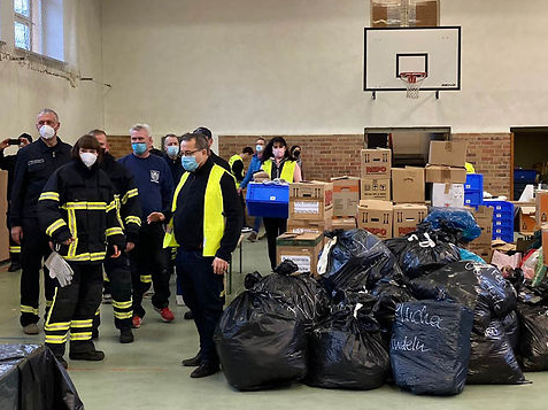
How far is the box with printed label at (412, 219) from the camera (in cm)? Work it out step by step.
Opposite edges: (392, 212), (428, 212)
Physical size ≈ 29.8 cm
Apparent size = 428 - 392 = 36 px
Focal length ≈ 840 px
Depth = focal length × physical size / apparent size = 840 × 29.8 / 36 = 695.3 cm
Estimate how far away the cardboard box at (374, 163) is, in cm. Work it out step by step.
Opposite edges: (360, 163), (391, 163)
Physical size ≈ 30.4 cm
Apparent size = 391 - 360 = 31 px
Depth = focal length × physical size / apparent size = 840 × 30.4 / 31 = 823.7 cm
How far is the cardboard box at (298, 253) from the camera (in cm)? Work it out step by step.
Opposite edges: (276, 245), (323, 245)
Physical size ≈ 33.2 cm
Apparent size = 323 - 276 = 47 px
Depth = focal length × physical size / apparent size = 840 × 33.2 / 47 = 593.4 cm
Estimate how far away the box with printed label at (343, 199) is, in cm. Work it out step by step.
Opposite edges: (345, 176), (345, 218)
Physical size ≈ 35.4 cm
Apparent size = 218 - 176 = 42 px
Depth = focal length × physical size / apparent size = 840 × 35.4 / 42 = 708.0 cm
